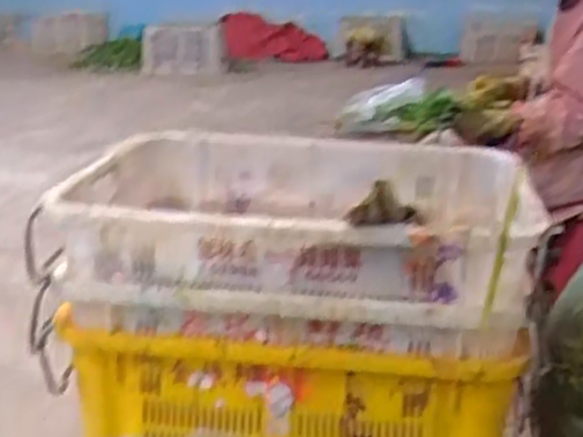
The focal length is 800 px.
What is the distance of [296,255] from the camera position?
105.5 centimetres

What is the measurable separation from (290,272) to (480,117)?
963 millimetres

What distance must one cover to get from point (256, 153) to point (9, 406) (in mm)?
685

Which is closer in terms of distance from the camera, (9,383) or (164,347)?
(164,347)

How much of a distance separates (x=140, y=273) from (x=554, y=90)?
122.1cm

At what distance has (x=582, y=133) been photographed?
189.9 centimetres

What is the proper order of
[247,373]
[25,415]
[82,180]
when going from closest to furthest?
1. [247,373]
2. [82,180]
3. [25,415]

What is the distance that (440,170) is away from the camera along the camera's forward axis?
136.1cm

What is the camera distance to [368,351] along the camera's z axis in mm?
1084

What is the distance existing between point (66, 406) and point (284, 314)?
2.232 ft

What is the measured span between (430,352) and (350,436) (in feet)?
0.600

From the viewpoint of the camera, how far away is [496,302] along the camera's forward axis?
105.3 centimetres

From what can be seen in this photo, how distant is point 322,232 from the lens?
104.0cm

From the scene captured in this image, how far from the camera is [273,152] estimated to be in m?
1.554

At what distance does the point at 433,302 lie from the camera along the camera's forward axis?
1.046 meters

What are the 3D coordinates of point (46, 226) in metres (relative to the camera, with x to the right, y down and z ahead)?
(-0.335, 0.011, 1.102)

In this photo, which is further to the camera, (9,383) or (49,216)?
(9,383)

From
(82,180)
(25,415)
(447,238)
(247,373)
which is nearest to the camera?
(447,238)

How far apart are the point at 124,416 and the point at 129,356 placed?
0.104 metres

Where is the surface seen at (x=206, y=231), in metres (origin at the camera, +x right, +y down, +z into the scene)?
(-0.114, 0.017, 1.066)

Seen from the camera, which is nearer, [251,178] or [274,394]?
[274,394]

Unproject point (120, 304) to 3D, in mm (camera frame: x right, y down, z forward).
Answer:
(-238, 121, 1122)

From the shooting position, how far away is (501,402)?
3.503ft
